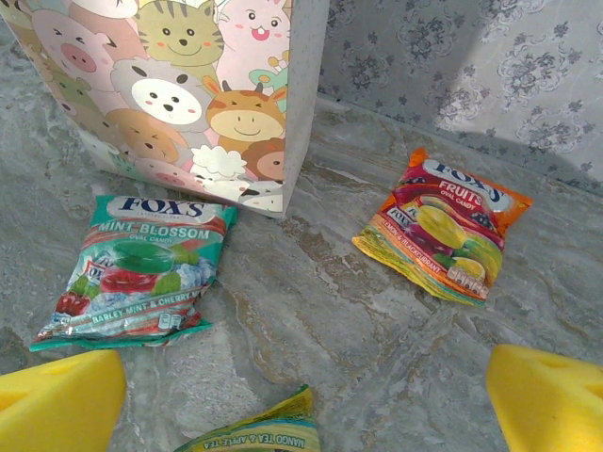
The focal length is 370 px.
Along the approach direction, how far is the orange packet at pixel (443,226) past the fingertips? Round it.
About 25 cm, forward only.

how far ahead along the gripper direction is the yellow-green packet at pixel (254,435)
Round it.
Around 9 cm to go.

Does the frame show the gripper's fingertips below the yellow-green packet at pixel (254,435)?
No.

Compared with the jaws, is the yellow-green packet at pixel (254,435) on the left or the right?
left

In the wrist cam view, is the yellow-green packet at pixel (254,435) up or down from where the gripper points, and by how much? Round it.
Estimate: 16 cm down.

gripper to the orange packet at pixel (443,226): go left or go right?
I'd say right.

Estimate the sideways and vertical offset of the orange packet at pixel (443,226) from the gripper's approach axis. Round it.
Move 13 cm right and 8 cm down.

